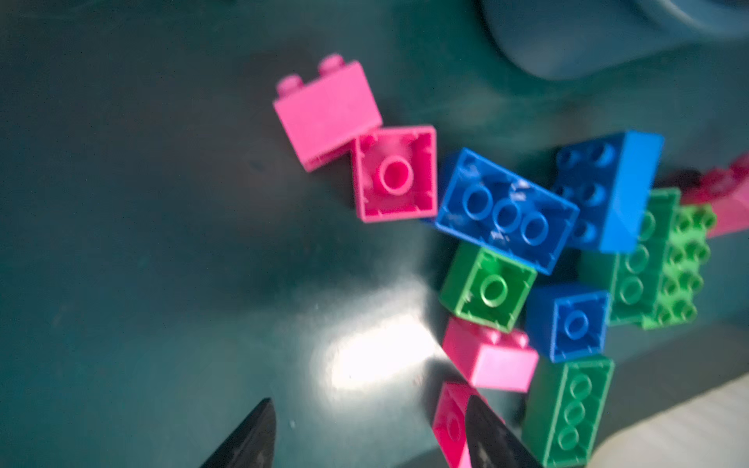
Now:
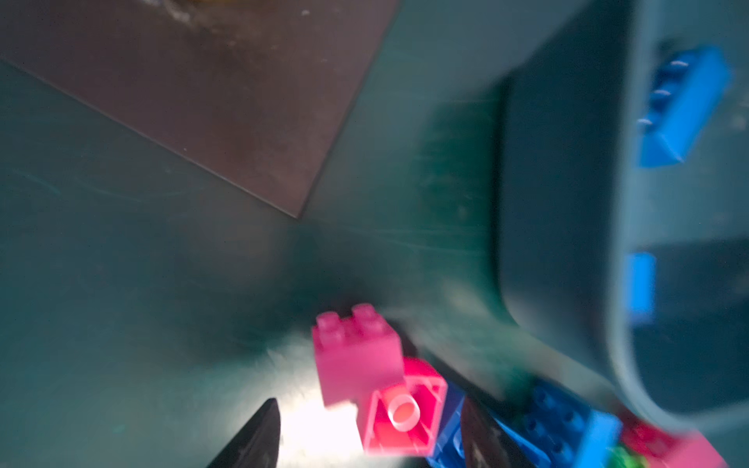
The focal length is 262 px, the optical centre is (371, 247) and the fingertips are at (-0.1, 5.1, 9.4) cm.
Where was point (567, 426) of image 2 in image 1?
[596, 165]
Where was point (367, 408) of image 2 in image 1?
[354, 171]
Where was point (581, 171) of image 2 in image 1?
out of view
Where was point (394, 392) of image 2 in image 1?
[381, 154]
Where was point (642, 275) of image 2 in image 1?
out of view
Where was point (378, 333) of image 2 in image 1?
[336, 66]
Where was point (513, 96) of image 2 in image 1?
out of view
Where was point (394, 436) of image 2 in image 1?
[393, 203]
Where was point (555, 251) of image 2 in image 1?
out of view
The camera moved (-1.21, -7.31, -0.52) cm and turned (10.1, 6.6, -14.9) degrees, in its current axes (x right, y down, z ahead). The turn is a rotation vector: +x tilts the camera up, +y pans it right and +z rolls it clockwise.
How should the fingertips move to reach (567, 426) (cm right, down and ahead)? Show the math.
In image 1: (596, 165)
Lens distortion: small, but non-square pixels can throw off triangulation
Estimated depth ≈ 13.4 cm
Right of the camera ≈ 10.1 cm
Down from the camera ≈ 8.6 cm
Offset = (right, down, depth) - fingertips = (10.1, 8.6, 13.4) - (-0.1, 5.1, 9.4) = (10.2, 3.5, 4.0) cm
Between the fingers? no
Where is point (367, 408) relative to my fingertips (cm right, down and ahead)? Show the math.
In image 1: (354, 171)
Lens distortion: small
With the camera's turn undone = (354, 171) rotated by (-10.1, -6.6, 14.9) degrees = (339, 213)
Shift in y = 213 - 408 = -195 px
Pixels from centre = 213 - 247 = -34 px
Depth = (focal length × move down - pixels from centre × move ahead) / shift = (262 × (-7.31) - (-34) × (-0.52)) / (-195) = (-1915.22 - 17.68) / (-195) = -1932.9 / (-195) = 9.9 cm
Right of the camera ≈ -0.1 cm
Down from the camera ≈ 5.7 cm
Offset = (right, down, depth) - fingertips = (-0.1, 5.7, 9.9) - (-0.1, 5.1, 9.4) = (0.0, 0.6, 0.5) cm
Between the fingers? yes
